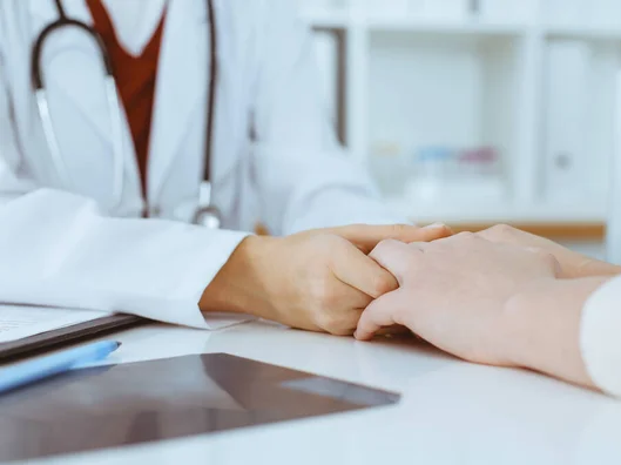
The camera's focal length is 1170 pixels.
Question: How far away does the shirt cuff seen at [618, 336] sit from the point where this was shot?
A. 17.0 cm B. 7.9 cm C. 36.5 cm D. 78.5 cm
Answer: D. 78.5 cm

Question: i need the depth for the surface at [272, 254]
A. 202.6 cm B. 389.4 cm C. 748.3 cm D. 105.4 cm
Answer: D. 105.4 cm

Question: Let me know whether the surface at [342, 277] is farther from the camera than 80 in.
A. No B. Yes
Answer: A. No

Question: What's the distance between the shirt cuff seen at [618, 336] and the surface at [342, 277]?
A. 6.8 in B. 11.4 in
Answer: B. 11.4 in

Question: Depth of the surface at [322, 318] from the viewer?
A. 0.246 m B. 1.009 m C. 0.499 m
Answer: B. 1.009 m

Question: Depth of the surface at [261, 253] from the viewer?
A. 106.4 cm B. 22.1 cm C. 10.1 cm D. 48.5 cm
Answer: A. 106.4 cm

